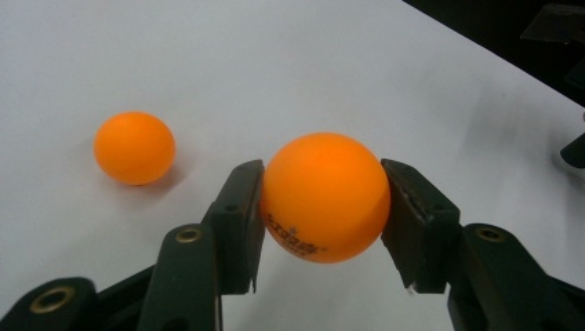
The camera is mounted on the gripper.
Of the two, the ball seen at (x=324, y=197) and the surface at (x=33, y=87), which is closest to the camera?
the ball seen at (x=324, y=197)
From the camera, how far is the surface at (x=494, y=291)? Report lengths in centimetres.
about 5.1 cm
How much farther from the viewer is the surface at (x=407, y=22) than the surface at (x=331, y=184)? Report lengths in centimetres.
about 31.7 cm
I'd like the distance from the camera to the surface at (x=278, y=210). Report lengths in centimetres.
about 7.1 cm
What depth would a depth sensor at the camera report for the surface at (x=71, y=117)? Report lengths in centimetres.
about 18.6 cm
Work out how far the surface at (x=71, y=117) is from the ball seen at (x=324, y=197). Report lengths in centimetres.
about 19.2 cm
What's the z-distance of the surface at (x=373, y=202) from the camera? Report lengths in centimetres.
about 7.1 cm
